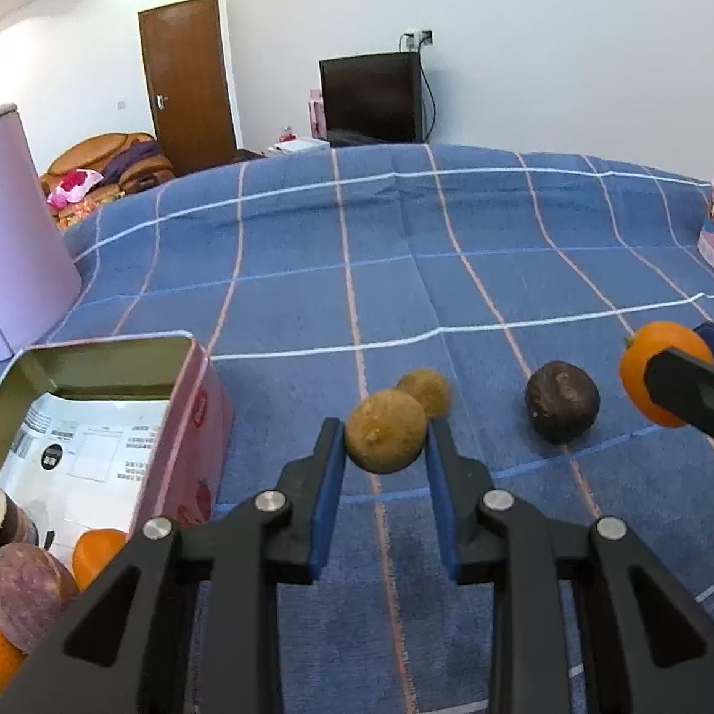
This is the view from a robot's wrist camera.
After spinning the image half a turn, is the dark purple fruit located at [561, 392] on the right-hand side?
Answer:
No
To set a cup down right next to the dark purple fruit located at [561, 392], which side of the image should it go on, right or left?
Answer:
Right
